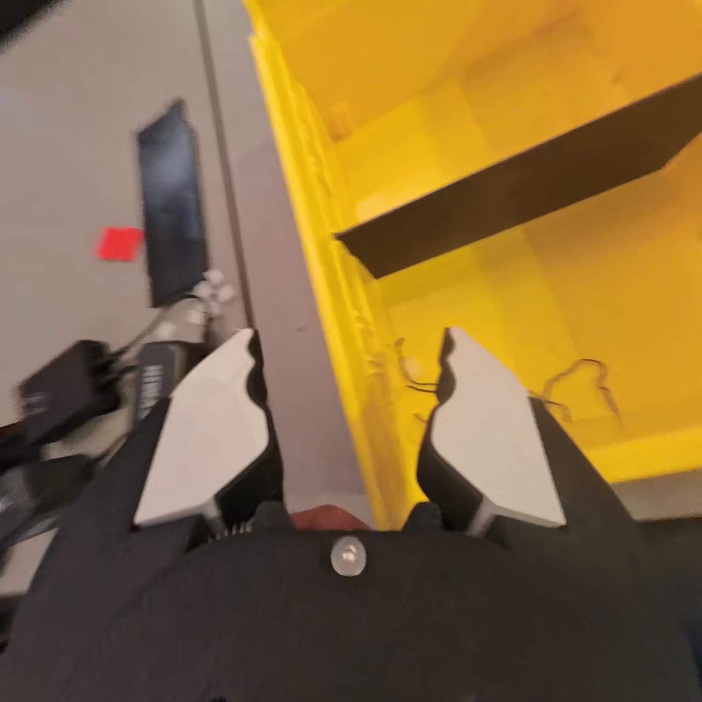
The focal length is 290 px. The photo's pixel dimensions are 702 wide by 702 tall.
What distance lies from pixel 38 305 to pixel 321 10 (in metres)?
0.43

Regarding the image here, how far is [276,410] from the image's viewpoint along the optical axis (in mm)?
241

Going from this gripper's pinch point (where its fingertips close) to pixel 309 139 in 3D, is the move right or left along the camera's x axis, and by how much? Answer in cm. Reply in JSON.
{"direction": "left", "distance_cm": 2.5}

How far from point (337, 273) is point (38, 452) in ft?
1.37

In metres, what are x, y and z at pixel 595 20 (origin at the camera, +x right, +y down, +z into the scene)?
(0.158, -0.213, 0.190)

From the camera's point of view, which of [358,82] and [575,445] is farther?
[358,82]

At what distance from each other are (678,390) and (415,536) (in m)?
0.21

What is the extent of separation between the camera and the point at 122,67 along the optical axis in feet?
1.18

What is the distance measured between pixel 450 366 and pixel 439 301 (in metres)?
0.12

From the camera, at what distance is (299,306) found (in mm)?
244

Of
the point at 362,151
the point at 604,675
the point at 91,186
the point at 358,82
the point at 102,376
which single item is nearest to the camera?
the point at 604,675

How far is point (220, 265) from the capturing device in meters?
0.28

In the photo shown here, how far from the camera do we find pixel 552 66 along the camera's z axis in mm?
203

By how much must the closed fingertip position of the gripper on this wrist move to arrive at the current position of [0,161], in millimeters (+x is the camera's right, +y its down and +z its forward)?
(-494, -256, 272)

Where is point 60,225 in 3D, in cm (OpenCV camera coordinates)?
(-35.6, -15.4, 36.2)

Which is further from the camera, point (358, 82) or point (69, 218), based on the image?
point (69, 218)

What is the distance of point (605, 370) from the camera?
17.6 centimetres

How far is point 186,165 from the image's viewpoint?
30.7cm

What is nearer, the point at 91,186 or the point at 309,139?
the point at 309,139

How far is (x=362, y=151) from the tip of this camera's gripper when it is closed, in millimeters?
178

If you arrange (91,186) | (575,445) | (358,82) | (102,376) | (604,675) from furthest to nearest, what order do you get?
(91,186) > (102,376) > (358,82) > (575,445) > (604,675)

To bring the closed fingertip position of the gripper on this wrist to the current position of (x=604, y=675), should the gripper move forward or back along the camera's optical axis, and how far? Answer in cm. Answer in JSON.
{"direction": "back", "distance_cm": 10.5}

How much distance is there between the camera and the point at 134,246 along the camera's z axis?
320mm

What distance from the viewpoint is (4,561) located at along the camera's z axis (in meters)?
0.32

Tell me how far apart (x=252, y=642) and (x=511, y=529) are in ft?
0.15

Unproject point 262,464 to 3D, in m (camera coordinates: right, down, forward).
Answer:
(-0.021, 0.026, 0.069)

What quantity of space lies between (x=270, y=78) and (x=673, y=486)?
30.4 cm
